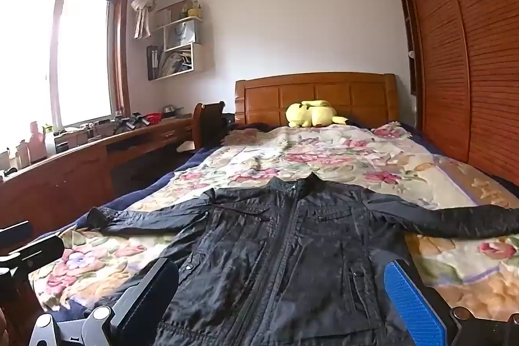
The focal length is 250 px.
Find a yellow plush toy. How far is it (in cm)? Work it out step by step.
Location: (310, 113)
Endpoints: (285, 115), (336, 112)
Size in the image = √((336 − 285)² + (115 − 112)²) = 51 px
Actual size ≈ 38.2 cm
Distance = focal length × actual size / size in the image = 250 × 38.2 / 51 = 187.3 cm
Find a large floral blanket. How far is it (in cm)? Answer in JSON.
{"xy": [350, 156], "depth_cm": 116.3}
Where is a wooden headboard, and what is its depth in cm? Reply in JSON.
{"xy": [361, 97], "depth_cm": 187.1}
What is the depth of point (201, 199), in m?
0.686
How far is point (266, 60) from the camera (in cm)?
198.6
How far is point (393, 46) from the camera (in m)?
1.718
